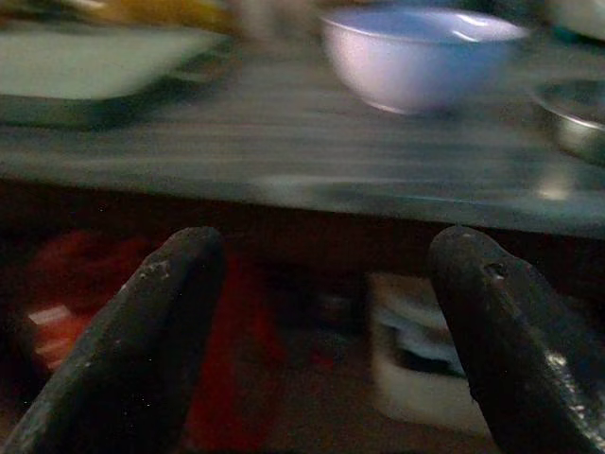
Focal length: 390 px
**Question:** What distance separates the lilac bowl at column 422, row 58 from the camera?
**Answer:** Around 10.1 inches

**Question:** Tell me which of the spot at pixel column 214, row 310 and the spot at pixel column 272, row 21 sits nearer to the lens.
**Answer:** The spot at pixel column 214, row 310

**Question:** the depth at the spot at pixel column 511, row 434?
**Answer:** Around 2.6 inches

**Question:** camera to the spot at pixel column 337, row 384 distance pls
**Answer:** Around 32.5 inches

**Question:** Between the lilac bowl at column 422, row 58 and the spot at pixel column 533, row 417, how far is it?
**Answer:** Around 9.7 inches

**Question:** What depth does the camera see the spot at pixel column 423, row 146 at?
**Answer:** Around 9.6 inches

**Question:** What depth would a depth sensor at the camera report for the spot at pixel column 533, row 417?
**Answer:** Around 2.4 inches

